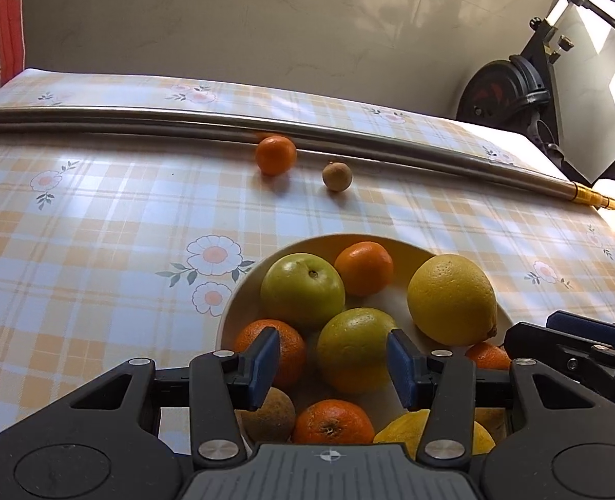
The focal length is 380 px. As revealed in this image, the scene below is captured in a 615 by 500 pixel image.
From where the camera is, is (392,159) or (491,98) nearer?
(392,159)

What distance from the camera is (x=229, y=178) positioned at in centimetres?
34.3

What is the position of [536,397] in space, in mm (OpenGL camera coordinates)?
(50, -33, -69)

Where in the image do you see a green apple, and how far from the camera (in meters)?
(303, 289), 0.210 meters

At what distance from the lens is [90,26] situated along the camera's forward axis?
4.296ft

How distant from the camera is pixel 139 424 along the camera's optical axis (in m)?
0.07

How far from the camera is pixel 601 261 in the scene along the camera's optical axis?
15.29 inches

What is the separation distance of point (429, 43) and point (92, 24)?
4.975 ft

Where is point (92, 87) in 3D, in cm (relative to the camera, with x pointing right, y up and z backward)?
(-29.8, 22.0, -43.6)

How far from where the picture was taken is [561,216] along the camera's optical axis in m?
0.44

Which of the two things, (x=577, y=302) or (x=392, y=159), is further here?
(x=392, y=159)

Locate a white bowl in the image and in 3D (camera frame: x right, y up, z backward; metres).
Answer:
(236, 299), at (-0.040, -0.028, -0.215)

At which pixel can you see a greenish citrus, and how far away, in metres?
[357,351], 0.180 metres

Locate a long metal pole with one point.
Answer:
[185,119]

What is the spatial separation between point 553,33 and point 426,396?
1.40m

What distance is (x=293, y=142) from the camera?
15.20 inches

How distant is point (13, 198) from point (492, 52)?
1830mm

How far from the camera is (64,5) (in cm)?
120.8

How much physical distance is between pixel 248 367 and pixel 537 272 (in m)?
0.34

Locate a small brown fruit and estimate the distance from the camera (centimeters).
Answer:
[337, 176], 34.8 centimeters

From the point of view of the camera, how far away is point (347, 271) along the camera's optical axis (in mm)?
255

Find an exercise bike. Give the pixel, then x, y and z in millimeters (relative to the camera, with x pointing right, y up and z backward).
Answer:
(518, 94), at (710, 531, -1088)

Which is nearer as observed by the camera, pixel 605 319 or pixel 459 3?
pixel 605 319
